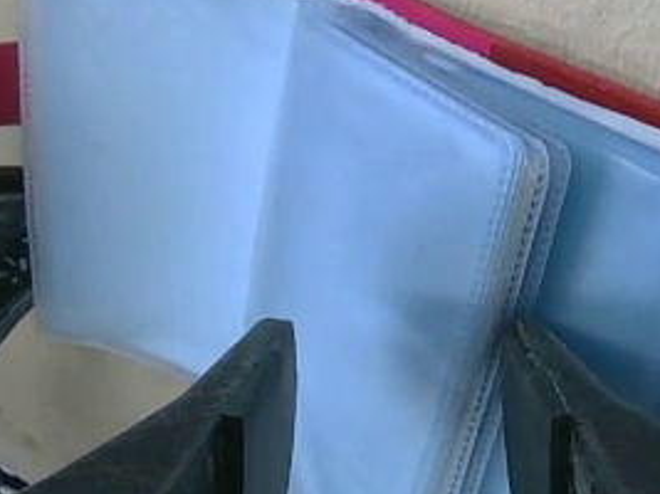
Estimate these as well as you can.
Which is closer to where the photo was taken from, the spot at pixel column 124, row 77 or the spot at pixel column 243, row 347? the spot at pixel column 243, row 347
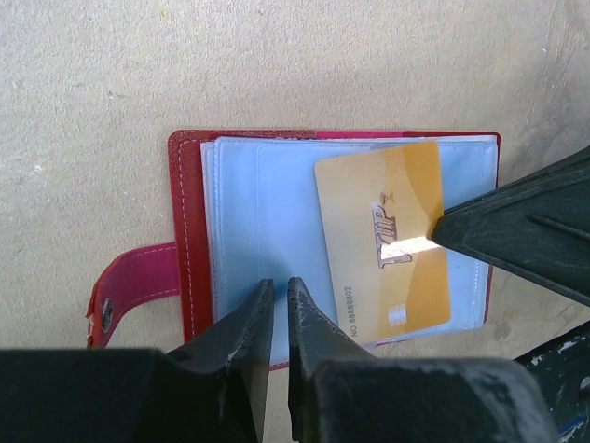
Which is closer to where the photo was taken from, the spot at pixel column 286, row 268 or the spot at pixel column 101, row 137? the spot at pixel column 101, row 137
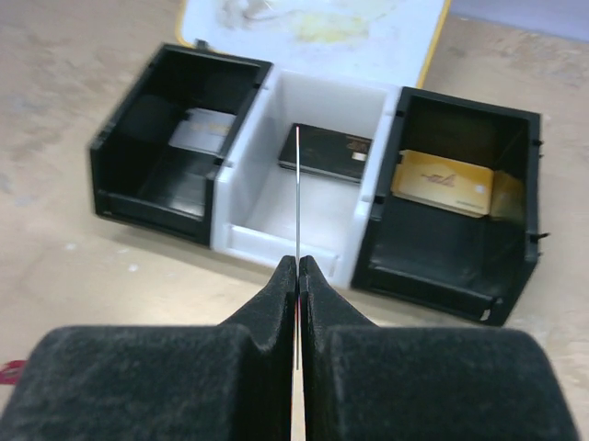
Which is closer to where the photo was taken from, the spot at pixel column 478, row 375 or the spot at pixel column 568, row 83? the spot at pixel column 478, row 375
